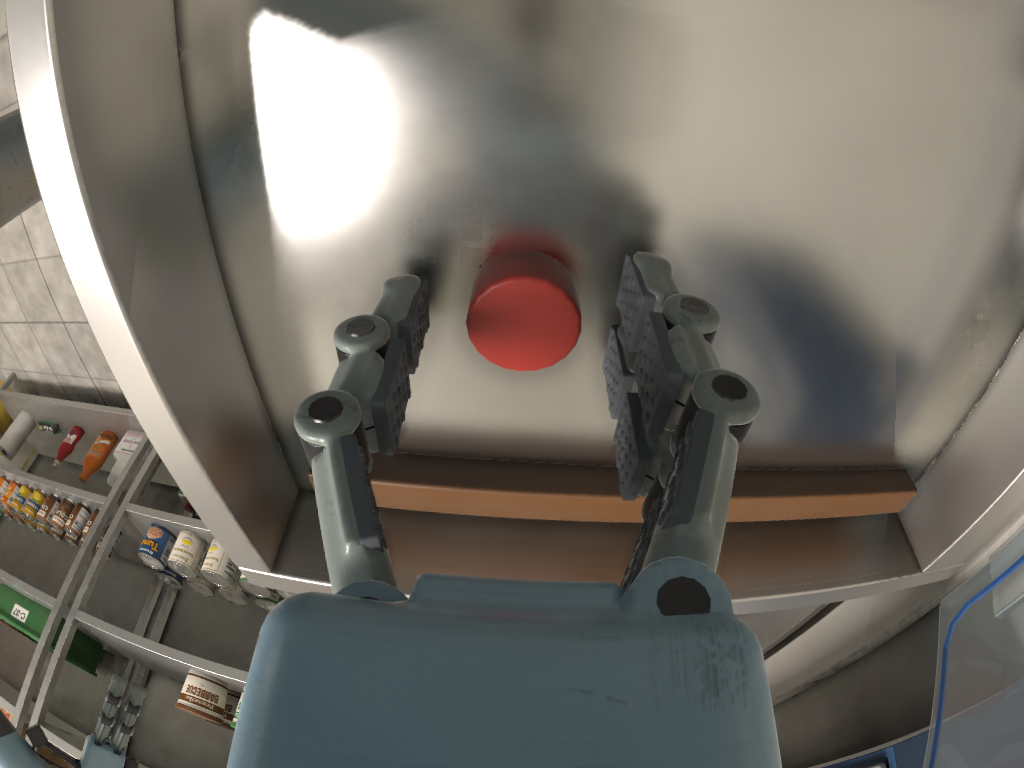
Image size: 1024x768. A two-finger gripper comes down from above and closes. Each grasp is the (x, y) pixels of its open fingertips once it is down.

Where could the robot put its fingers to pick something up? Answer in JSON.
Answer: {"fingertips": [[437, 301], [613, 306]]}

